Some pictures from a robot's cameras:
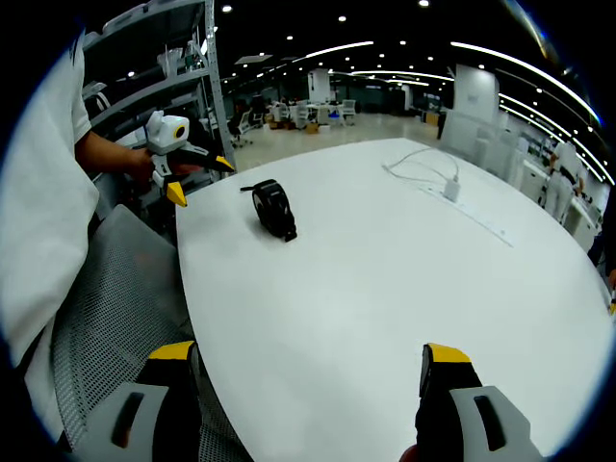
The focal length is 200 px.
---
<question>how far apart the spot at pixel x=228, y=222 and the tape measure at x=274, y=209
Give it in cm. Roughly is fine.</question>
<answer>13</answer>
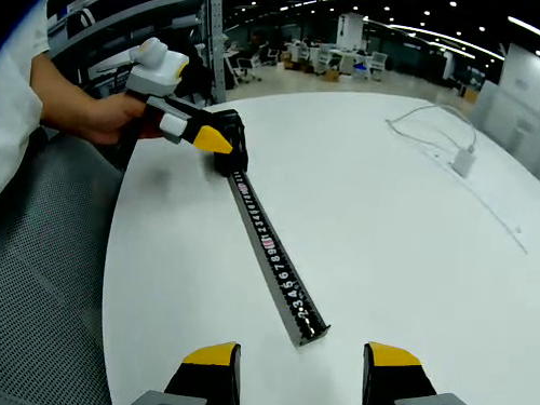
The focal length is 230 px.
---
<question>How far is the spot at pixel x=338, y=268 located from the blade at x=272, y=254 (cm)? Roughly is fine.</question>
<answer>6</answer>
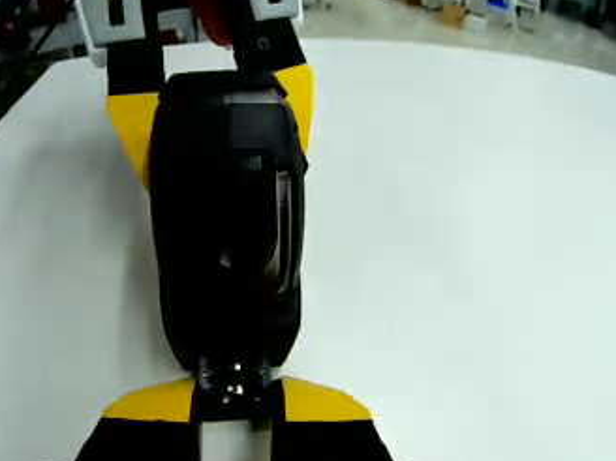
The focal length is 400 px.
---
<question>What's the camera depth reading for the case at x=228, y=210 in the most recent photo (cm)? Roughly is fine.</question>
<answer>11</answer>
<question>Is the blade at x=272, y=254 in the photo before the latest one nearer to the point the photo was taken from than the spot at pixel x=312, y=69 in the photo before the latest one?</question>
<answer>Yes.</answer>
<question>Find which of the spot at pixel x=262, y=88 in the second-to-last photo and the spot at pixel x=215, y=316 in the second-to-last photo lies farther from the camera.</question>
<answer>spot at pixel x=262, y=88 in the second-to-last photo</answer>
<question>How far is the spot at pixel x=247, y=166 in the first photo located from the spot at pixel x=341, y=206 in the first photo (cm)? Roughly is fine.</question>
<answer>260</answer>
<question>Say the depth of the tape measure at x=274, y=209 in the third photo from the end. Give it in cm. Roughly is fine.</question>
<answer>32</answer>
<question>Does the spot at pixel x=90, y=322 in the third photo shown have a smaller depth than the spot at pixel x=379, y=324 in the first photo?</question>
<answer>Yes.</answer>
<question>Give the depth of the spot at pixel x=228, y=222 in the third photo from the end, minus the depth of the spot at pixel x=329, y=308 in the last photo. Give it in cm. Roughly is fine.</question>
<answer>23</answer>
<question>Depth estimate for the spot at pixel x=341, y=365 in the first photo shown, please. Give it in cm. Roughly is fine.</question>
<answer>18</answer>
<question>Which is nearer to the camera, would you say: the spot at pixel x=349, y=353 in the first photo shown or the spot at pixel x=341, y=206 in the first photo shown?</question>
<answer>spot at pixel x=349, y=353 in the first photo shown</answer>
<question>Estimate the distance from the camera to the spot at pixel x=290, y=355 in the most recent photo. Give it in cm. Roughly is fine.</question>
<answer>14</answer>
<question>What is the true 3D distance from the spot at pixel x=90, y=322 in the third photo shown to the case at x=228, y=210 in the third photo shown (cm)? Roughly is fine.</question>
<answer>9</answer>
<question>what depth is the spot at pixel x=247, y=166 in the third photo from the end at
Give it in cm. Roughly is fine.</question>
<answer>260</answer>
